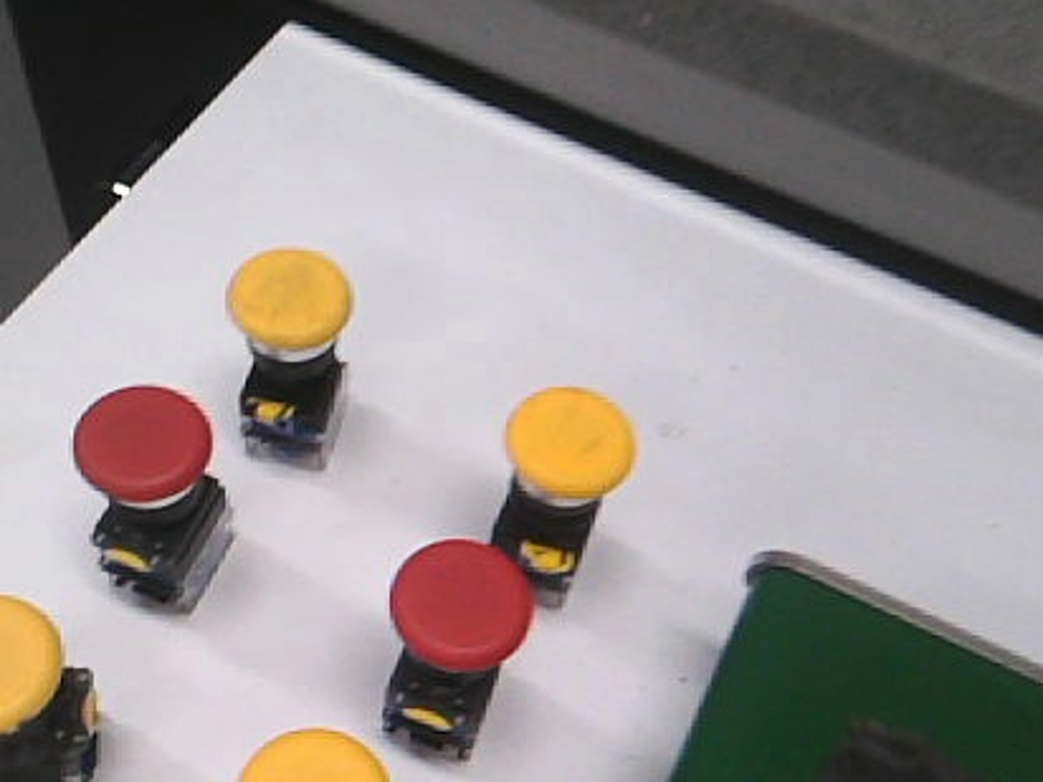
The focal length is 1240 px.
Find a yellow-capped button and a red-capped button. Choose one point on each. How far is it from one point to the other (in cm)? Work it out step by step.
Yellow-capped button: pixel (573, 444), depth ≈ 35.3 cm
Red-capped button: pixel (459, 598), depth ≈ 32.5 cm
Offset across the image ≈ 5.4 cm
Depth offset = 35.3 - 32.5 = 2.8 cm
Straight-line distance = √(offset across the image² + depth offset²) = √(5.4² + 2.8²) = 6.1 cm
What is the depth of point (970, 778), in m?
0.098
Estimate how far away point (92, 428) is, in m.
0.343
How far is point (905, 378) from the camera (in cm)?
46.9
